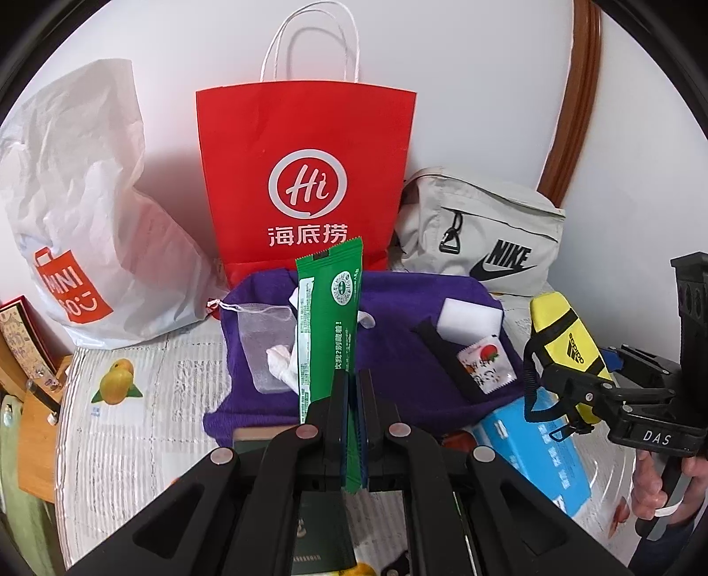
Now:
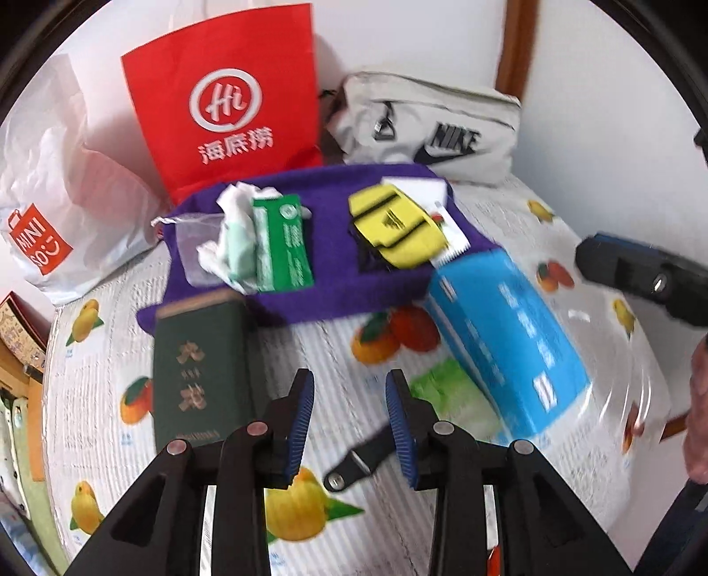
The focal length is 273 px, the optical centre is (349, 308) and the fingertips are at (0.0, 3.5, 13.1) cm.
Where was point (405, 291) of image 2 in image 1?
[461, 420]
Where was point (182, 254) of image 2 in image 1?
[246, 351]
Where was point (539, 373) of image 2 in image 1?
[557, 496]
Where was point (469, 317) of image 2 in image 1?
[515, 453]
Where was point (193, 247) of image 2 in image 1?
[261, 347]
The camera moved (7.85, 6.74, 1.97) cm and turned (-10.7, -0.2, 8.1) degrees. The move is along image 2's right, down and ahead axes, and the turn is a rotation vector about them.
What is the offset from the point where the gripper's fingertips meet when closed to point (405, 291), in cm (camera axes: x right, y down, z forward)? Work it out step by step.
Same point in image 1: (461, 420)
Lens distortion: too large to triangulate
Estimated depth ≈ 24.2 cm
Right of the camera = (x - centre x) × depth / focal length = (405 - 349) × 24.2 / 273 = 5.0 cm
Down from the camera = (y - centre y) × depth / focal length = (291 - 308) × 24.2 / 273 = -1.5 cm
From the fingertips = (right, down, depth) - fingertips = (5.0, -1.5, 24.2) - (0.0, 3.5, 13.1) = (5.0, -5.0, 11.1) cm
If I closed now, would that point be between the fingertips? no
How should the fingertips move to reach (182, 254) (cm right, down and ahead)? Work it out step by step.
Same point in image 1: (246, 351)
Lens distortion: too large to triangulate
Estimated depth ≈ 24.4 cm
Right of the camera ≈ -17.7 cm
Down from the camera ≈ -5.7 cm
From the fingertips = (right, down, depth) - fingertips = (-17.7, -5.7, 24.4) - (0.0, 3.5, 13.1) = (-17.7, -9.2, 11.3) cm
If I closed now, would that point be between the fingertips? no
